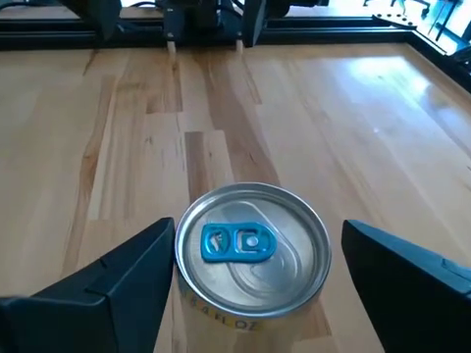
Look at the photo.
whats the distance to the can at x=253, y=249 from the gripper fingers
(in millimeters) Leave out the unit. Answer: 8
